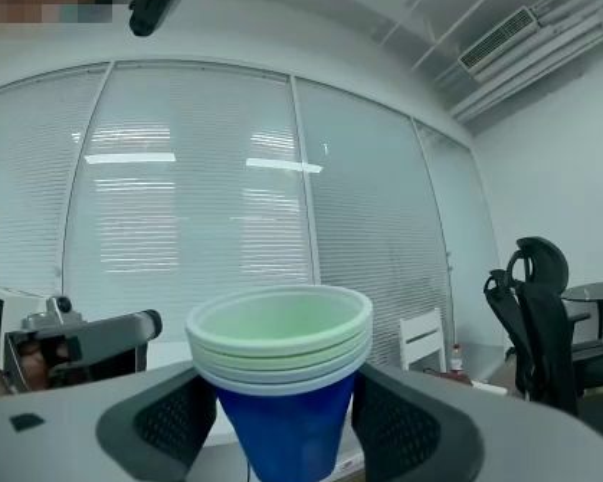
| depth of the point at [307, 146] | 118.4 cm. |
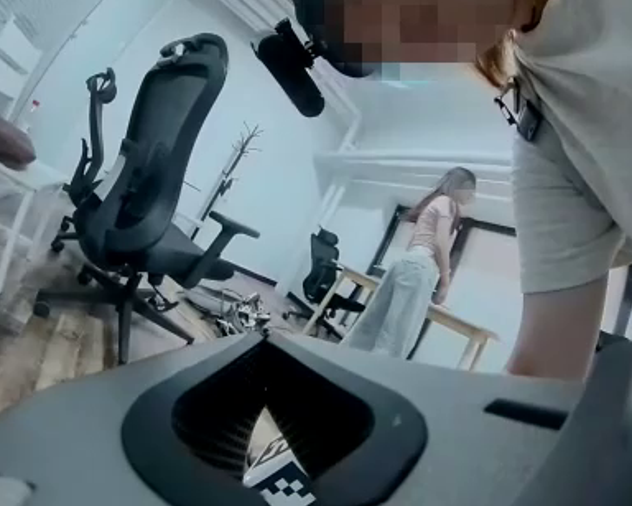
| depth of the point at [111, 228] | 56.6 cm. |
